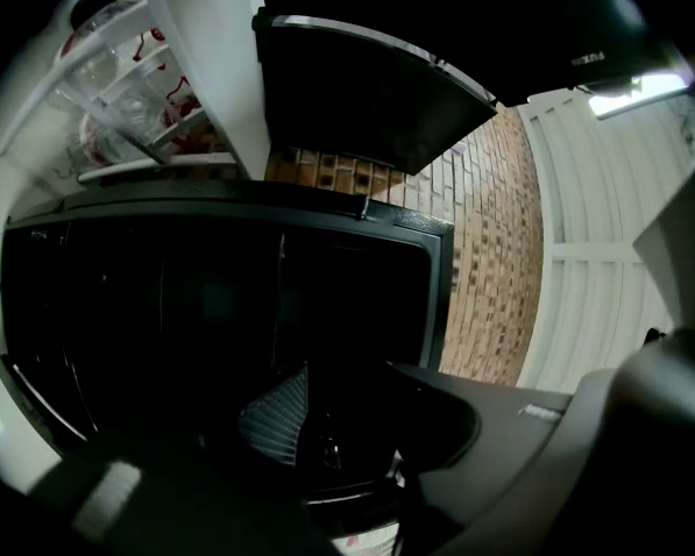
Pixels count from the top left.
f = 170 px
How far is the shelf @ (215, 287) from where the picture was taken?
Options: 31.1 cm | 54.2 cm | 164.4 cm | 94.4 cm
31.1 cm
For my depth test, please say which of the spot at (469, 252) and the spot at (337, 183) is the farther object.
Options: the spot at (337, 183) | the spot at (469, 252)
the spot at (469, 252)
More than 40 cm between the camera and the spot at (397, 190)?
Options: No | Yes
Yes
